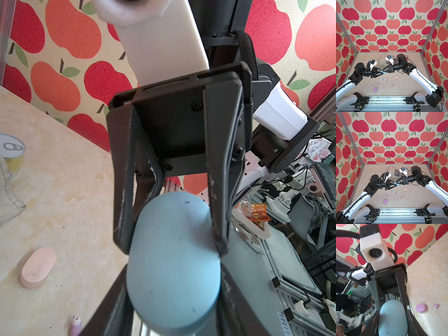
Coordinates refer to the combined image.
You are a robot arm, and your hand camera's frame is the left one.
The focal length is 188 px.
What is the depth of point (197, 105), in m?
0.11
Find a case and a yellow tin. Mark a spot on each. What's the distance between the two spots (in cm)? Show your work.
Case: at (172, 261), depth ≈ 7.4 cm
Yellow tin: at (4, 151), depth ≈ 39.5 cm
Offset across the image ≈ 36.1 cm
Depth offset = 39.5 − 7.4 = 32.1 cm
Total distance = √(offset across the image² + depth offset²) = √(36.1² + 32.1²) = 48.3 cm
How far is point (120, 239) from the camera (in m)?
0.09
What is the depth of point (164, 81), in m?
0.12
